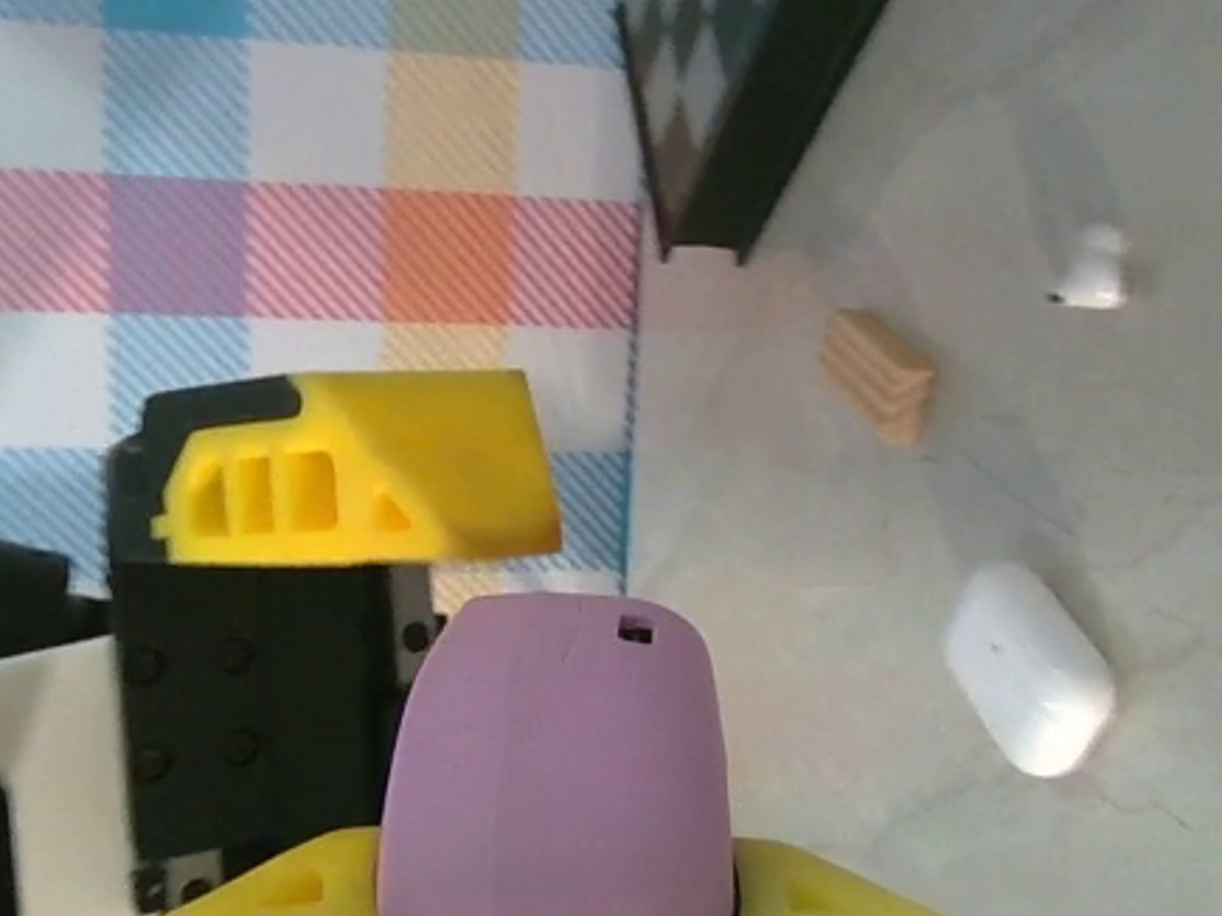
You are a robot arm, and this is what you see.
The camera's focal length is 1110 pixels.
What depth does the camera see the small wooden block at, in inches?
15.5
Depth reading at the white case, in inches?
12.0
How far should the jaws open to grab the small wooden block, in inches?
1.2
